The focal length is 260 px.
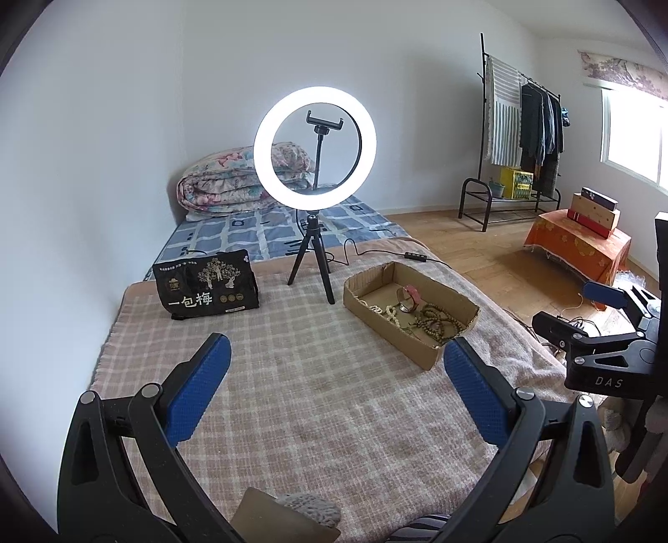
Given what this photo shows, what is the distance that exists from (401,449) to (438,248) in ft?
4.739

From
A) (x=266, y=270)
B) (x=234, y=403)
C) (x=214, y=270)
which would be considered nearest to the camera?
(x=234, y=403)

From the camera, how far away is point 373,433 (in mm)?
315

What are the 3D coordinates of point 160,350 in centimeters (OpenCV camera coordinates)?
(-36.9, 18.5, 43.3)

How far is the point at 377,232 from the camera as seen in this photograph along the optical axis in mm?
997

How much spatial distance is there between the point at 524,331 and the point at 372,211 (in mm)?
909

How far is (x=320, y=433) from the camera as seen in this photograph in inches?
12.51

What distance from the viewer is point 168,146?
1046 millimetres

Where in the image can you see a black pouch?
[207,284]

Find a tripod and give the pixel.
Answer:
[315,144]

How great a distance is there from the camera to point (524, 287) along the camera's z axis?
114.8cm

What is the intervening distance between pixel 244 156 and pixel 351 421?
121.0 cm

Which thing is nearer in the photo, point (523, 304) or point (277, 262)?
point (277, 262)

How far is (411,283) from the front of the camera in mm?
604

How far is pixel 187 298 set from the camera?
51.4cm

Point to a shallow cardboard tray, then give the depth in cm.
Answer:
(452, 299), 51.2 cm

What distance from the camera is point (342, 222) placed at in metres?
1.104

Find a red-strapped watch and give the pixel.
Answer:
(411, 296)

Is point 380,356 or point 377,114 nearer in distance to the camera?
point 380,356

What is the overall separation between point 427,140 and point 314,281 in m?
1.818

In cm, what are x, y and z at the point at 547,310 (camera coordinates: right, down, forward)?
(108.2, 23.7, 96.4)
